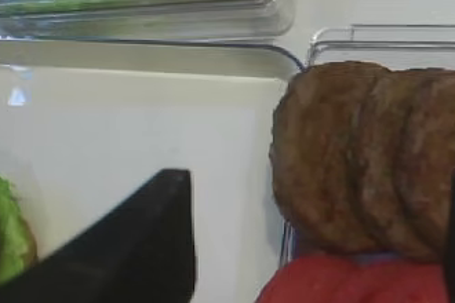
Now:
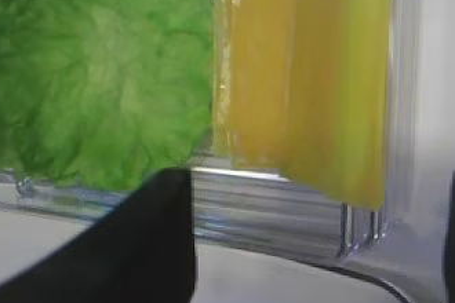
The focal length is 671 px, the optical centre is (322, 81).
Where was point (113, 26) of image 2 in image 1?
out of view
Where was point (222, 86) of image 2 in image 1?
out of view
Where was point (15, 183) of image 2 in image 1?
out of view
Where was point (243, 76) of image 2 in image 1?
out of view
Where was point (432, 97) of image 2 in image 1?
out of view
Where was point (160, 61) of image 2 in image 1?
out of view
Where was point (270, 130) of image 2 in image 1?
out of view
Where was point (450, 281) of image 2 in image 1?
on the gripper
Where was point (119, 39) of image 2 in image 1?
out of view
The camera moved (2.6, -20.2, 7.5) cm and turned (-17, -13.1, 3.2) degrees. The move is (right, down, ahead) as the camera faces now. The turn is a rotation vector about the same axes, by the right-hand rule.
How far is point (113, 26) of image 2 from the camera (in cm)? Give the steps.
In image 1: out of view, so can't triangulate
Estimated depth ≈ 32.4 cm
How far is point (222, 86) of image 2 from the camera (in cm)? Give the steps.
In image 1: out of view, so can't triangulate
Estimated depth ≈ 29.2 cm
